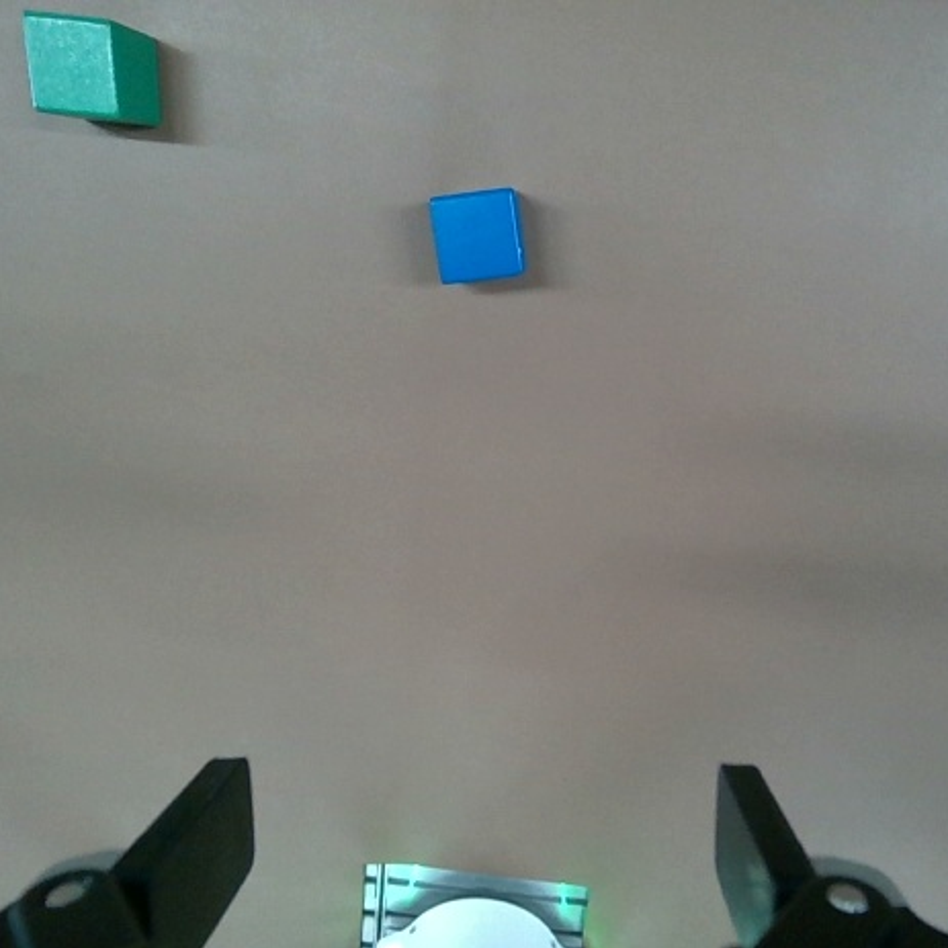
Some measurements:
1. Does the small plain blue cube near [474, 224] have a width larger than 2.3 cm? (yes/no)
yes
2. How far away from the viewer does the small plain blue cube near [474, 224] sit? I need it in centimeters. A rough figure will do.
The depth is 46 cm.
